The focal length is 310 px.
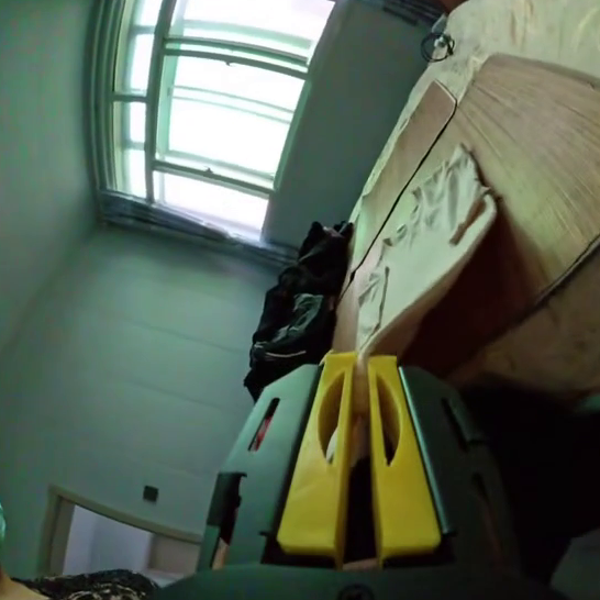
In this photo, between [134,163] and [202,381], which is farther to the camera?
[134,163]

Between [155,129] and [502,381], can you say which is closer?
[502,381]

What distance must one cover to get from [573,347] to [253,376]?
4.766 ft

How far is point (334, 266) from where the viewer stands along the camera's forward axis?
1.445m

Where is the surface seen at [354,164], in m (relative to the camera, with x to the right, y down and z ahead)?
(0.378, -1.062, 2.281)

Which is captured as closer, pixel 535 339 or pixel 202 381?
pixel 535 339

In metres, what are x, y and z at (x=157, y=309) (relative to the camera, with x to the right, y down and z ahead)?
(-1.281, 0.037, 2.665)

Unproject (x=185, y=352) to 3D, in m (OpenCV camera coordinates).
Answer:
(-0.968, 0.395, 2.482)

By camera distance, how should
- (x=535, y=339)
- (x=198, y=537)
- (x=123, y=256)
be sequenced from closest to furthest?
1. (x=535, y=339)
2. (x=198, y=537)
3. (x=123, y=256)

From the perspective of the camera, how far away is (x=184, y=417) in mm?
2172

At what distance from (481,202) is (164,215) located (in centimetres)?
324.3

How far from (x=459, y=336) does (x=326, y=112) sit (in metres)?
2.205

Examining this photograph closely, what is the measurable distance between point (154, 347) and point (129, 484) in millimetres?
1094

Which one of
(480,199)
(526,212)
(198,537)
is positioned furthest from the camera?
(198,537)

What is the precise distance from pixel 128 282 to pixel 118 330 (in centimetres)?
50.1

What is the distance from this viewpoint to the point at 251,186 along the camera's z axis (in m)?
2.770

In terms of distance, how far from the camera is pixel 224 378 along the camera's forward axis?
95.11 inches

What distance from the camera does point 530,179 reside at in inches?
11.80

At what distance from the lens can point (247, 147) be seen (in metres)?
2.726

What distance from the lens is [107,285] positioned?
2715 millimetres

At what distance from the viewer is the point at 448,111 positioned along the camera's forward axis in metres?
0.724

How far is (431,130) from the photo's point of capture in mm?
829

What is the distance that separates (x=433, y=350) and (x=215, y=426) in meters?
2.154
